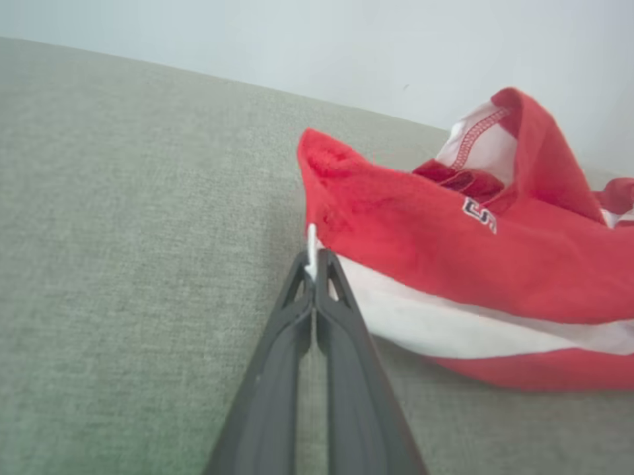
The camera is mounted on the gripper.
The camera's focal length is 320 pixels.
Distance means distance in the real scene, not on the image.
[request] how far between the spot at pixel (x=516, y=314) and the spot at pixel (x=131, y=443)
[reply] It's about 15 cm.
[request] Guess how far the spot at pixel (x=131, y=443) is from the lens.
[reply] Roughly 9 cm from the viewpoint.
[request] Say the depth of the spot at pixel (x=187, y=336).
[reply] About 12 cm.
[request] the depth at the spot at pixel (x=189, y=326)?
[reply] Roughly 12 cm from the viewpoint.
